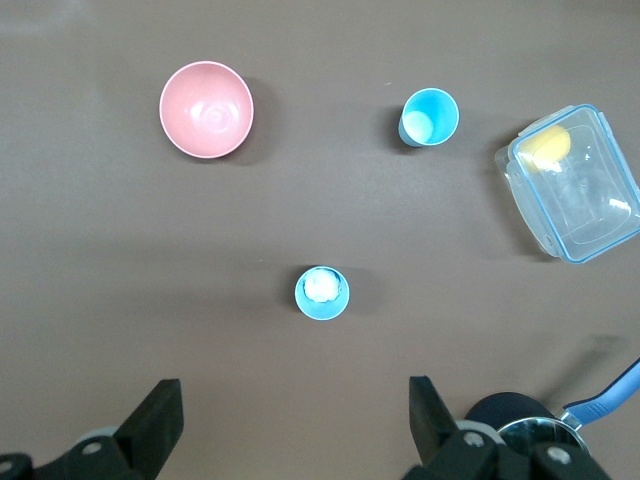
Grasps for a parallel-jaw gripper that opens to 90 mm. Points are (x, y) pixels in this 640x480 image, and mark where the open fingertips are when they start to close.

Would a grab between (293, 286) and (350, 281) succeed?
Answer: Yes

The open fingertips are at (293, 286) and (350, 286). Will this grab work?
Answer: Yes

